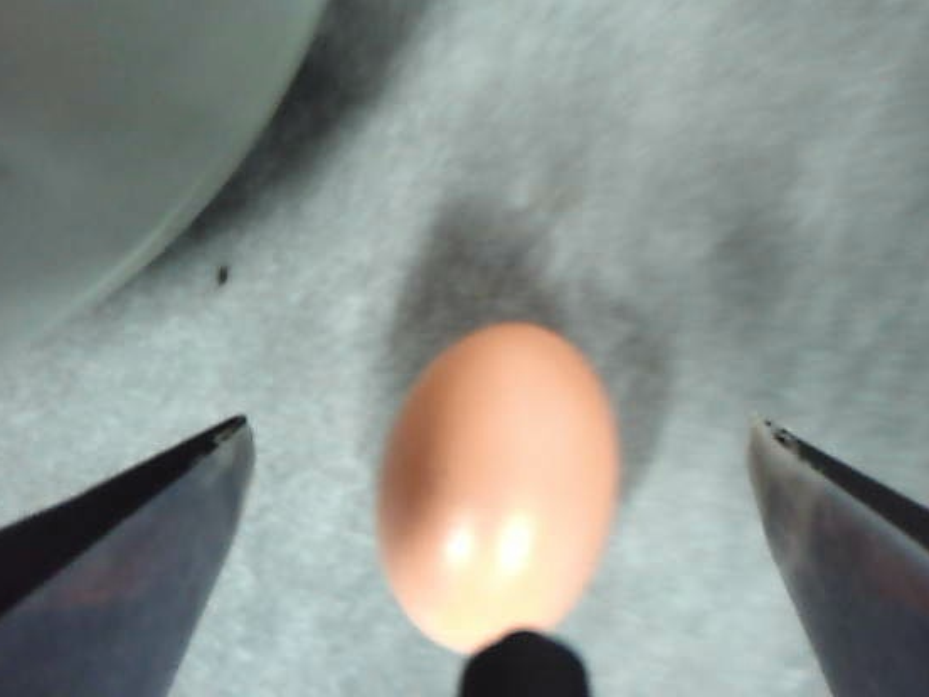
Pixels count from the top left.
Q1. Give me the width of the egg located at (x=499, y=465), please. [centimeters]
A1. Approx. 4.2 centimeters

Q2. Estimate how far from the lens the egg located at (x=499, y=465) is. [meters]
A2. Approx. 0.125 meters

